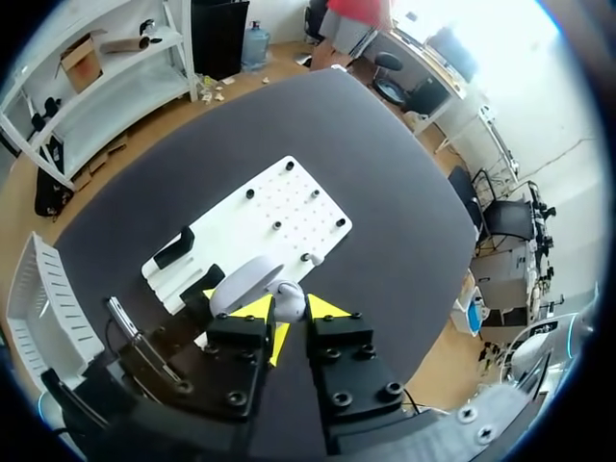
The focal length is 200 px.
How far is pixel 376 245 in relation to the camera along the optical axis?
0.335m

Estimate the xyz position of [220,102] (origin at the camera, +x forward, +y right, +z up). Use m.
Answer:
(1.191, -0.535, 0.869)

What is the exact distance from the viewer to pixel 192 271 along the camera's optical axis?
24.5 cm

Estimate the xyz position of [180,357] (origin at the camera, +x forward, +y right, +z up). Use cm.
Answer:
(20.9, -16.5, -19.0)

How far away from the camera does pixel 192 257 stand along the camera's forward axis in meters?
0.249

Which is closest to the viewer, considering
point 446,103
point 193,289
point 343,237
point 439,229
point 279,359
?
point 193,289

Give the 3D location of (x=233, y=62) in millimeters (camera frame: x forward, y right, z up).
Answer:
(1148, -485, 1259)

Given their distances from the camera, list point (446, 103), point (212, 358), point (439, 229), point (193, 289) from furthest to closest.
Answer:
point (446, 103) → point (439, 229) → point (193, 289) → point (212, 358)

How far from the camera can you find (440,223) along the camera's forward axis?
15.78 inches

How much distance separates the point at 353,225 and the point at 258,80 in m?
1.590

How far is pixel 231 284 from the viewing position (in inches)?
3.73

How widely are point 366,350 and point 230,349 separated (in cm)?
5.5

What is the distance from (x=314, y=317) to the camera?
0.087 m

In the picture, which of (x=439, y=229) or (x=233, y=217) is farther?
(x=439, y=229)

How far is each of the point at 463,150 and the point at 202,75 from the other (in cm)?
266.1

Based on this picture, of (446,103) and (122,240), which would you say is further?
(446,103)

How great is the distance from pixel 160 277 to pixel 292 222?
0.209 metres

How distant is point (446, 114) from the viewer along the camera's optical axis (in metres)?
1.539

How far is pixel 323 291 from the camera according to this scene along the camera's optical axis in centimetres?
29.1

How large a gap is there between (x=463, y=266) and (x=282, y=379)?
1.661 ft

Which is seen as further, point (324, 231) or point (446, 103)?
point (446, 103)

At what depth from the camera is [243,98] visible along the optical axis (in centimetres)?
34.9

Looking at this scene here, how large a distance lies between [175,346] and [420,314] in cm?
41.3
